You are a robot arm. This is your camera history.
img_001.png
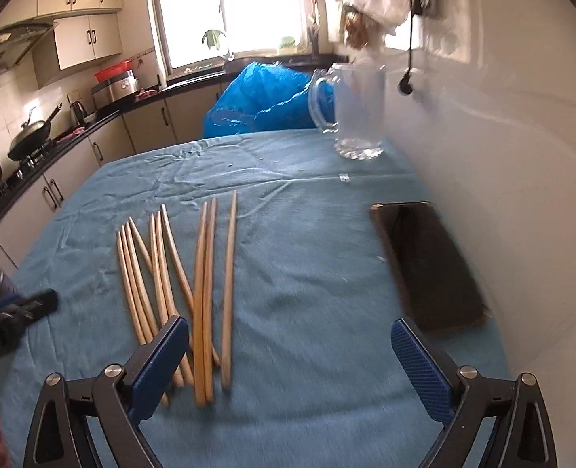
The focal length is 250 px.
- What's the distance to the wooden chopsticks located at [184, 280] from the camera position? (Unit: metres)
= 0.215
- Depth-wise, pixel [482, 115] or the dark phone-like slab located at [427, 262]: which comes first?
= dark phone-like slab located at [427, 262]
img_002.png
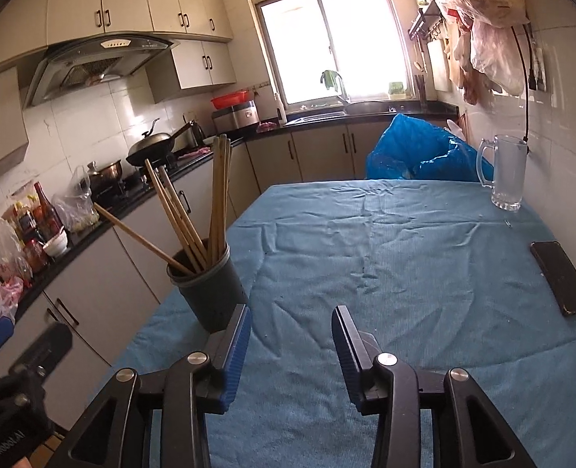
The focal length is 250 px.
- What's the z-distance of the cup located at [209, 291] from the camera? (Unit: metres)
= 0.259
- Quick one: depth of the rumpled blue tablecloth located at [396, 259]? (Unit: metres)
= 0.345
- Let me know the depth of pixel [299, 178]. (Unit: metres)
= 1.699
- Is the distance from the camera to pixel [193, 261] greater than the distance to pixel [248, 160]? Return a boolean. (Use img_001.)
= false
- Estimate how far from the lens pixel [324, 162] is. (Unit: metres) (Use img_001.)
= 0.364
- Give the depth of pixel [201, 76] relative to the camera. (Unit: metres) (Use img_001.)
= 1.350
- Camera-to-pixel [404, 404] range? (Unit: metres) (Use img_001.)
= 0.122
